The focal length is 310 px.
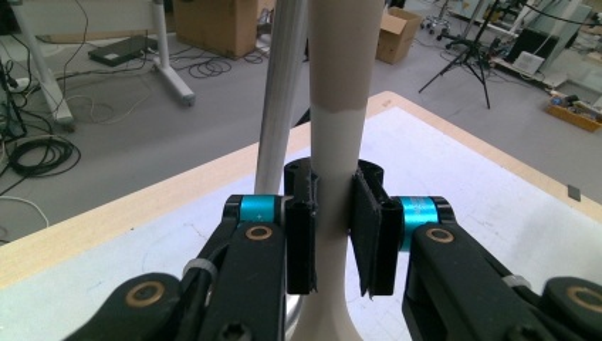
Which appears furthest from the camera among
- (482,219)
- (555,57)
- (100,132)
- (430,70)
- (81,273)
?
(555,57)

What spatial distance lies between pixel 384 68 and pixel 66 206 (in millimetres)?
2485

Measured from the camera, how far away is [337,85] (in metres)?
0.084

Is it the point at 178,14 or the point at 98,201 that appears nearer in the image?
the point at 98,201

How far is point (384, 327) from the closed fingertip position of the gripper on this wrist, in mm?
279

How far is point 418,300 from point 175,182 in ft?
1.384

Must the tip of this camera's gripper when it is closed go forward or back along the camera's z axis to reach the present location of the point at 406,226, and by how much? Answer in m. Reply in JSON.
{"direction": "back", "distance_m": 0.034}

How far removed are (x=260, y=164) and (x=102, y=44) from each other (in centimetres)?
237.8

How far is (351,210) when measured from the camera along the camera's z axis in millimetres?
101

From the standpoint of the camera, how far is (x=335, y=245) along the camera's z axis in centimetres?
10.4

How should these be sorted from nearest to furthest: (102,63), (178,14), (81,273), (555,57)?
1. (81,273)
2. (102,63)
3. (178,14)
4. (555,57)

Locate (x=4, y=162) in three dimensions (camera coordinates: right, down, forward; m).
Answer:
(-1.153, -0.030, 1.192)

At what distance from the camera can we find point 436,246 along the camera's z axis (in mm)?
67

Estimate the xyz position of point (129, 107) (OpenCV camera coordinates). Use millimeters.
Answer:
(-896, -330, 1604)

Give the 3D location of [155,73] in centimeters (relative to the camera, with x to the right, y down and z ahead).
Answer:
(-90.7, -60.5, 190.7)

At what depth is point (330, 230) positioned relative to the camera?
100mm

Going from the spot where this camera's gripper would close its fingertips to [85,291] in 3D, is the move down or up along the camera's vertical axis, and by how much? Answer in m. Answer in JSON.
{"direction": "down", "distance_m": 0.113}

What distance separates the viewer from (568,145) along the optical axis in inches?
88.74

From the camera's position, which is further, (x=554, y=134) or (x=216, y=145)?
(x=554, y=134)

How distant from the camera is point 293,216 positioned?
7.7 cm

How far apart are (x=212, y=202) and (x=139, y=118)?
137.0 cm

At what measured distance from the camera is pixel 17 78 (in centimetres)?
156.8

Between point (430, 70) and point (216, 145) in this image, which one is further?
point (430, 70)

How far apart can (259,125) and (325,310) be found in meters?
1.642

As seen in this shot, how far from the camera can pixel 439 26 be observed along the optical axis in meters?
4.009

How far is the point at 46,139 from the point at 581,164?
3.095 metres

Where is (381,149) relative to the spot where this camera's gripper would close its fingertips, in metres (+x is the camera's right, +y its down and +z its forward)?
(0.139, -0.046, 0.462)
